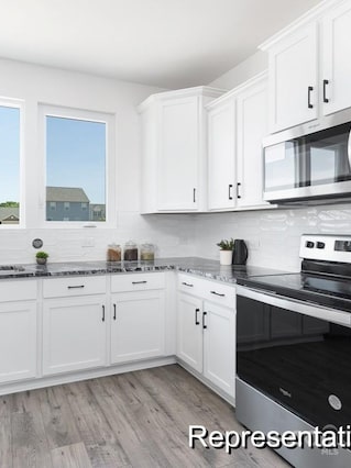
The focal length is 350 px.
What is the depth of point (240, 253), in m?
3.043
